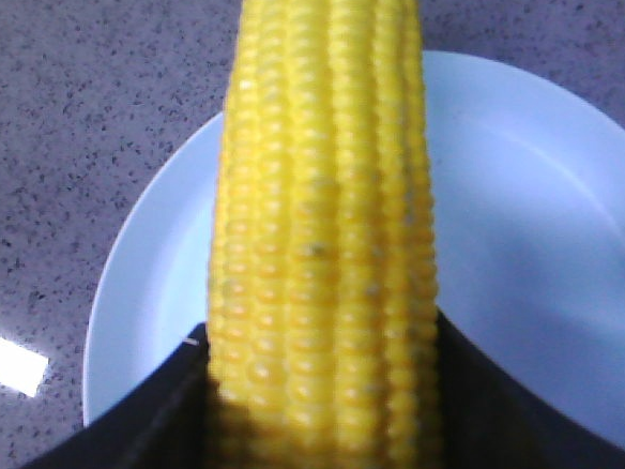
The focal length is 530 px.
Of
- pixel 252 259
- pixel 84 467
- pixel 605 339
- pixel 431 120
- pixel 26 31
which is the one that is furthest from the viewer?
pixel 26 31

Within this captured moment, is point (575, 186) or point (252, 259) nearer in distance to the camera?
point (252, 259)

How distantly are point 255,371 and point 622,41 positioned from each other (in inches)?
6.78

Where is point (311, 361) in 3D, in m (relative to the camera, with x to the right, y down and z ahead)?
(0.000, 0.020, 0.084)

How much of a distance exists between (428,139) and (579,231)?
0.056m

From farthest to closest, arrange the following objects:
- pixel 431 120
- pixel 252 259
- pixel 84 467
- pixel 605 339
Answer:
pixel 431 120
pixel 605 339
pixel 252 259
pixel 84 467

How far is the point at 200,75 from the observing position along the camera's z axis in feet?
0.759

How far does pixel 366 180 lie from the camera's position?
0.091m

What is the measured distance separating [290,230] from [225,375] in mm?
27

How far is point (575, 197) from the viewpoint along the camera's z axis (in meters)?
0.161

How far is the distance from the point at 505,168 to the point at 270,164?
10.7cm

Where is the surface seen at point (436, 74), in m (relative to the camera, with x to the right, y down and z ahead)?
(0.042, -0.055, 0.179)

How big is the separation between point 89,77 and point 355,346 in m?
0.221

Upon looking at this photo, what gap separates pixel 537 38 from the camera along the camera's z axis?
0.189 m

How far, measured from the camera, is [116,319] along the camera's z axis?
0.612ft

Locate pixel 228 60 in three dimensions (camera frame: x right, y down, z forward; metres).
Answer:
(-0.037, -0.076, 0.229)

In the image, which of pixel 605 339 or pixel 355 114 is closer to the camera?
pixel 355 114

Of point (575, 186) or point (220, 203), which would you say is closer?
point (220, 203)

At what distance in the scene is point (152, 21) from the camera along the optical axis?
0.250 metres

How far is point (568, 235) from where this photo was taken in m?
0.161

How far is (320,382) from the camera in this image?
0.274ft

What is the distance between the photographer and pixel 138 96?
0.238 m

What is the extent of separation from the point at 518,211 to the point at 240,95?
0.350 ft
